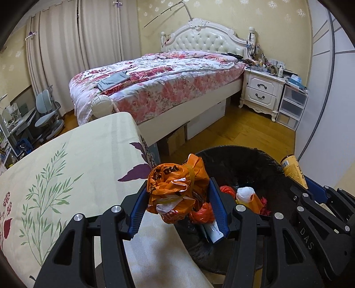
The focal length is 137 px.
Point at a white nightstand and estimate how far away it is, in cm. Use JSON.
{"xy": [262, 91], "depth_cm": 128.3}
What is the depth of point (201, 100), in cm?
98.1
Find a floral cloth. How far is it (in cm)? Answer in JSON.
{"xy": [66, 159], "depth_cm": 20.2}
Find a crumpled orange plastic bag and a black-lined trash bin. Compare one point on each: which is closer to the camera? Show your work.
Crumpled orange plastic bag: at (175, 186), depth: about 9.0 cm
Black-lined trash bin: at (244, 159), depth: about 30.6 cm
Compare the depths: 9.0 < 30.6
Answer: crumpled orange plastic bag
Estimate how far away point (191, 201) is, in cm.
9.3
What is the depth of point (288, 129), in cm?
127.0
